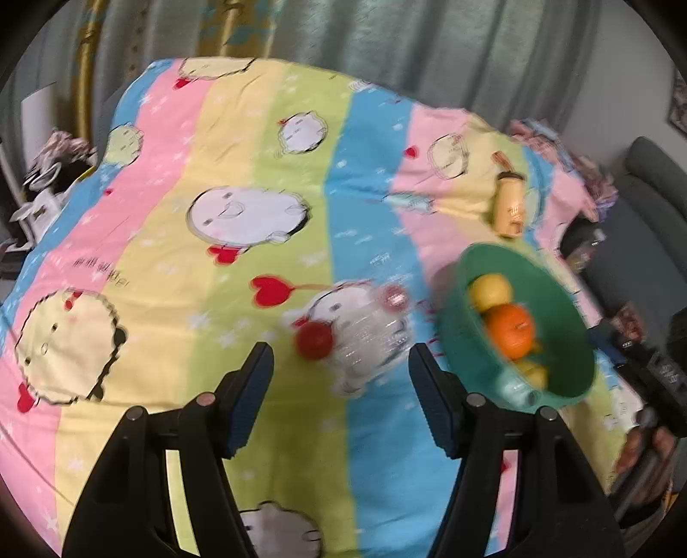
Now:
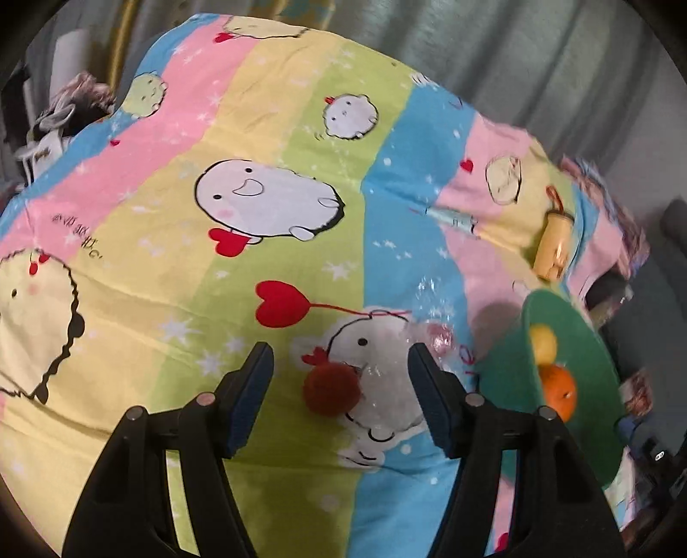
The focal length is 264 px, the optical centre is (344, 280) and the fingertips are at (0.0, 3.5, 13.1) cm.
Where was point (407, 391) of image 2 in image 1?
[376, 338]
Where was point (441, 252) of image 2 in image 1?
[396, 231]
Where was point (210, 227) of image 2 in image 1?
[207, 246]
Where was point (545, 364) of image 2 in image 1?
[501, 304]
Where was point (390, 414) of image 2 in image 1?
[365, 356]
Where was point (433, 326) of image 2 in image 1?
[388, 287]
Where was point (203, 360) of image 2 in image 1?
[222, 337]
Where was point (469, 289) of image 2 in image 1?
[425, 255]
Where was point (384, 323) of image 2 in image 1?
[351, 291]
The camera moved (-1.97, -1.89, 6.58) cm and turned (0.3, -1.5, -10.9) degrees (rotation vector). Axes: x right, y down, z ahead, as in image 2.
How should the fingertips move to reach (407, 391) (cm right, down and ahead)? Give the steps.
In image 1: (376, 338)
Lens distortion: too large to triangulate
Estimated depth ≈ 17.3 cm
Right of the camera ≈ 4.5 cm
Down from the camera ≈ 7.9 cm
Offset = (right, down, depth) - fingertips = (4.5, 7.9, 17.3) - (0.0, 3.5, 13.1) = (4.5, 4.4, 4.2) cm
Between the fingers? no
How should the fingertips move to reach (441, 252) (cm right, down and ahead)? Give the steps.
In image 1: (396, 231)
Lens distortion: small
Without the rotation = (396, 231) rotated by (-0.3, 1.5, 10.9) degrees = (411, 244)
Disparity in x = 411 - 441 = -30 px
Pixels from centre = 411 - 344 = 67 px
Depth = (focal length × move right - pixels from centre × move ahead) / disparity = (264 × (-1.97) - 67 × 6.58) / (-30) = (-520.08 - 440.86) / (-30) = -960.94 / (-30) = 32.0 cm
Right of the camera ≈ 12.3 cm
Down from the camera ≈ -3.6 cm
Offset = (right, down, depth) - fingertips = (12.3, -3.6, 32.0) - (0.0, 3.5, 13.1) = (12.3, -7.1, 18.9) cm
Between the fingers? no
